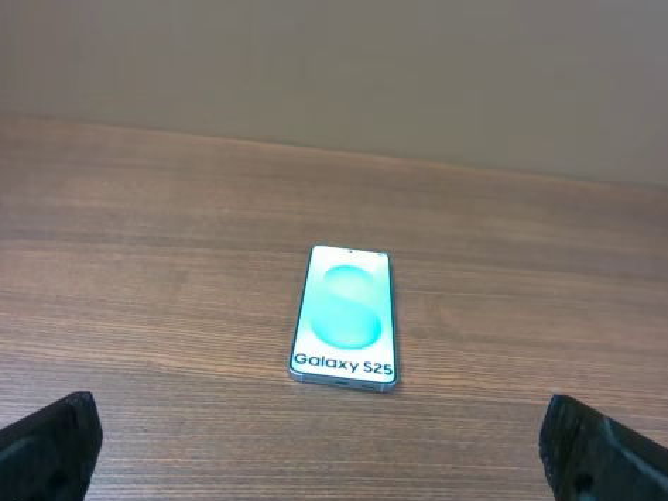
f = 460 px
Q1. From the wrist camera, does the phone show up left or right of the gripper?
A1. right

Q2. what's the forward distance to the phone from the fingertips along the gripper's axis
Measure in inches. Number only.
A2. 7.4

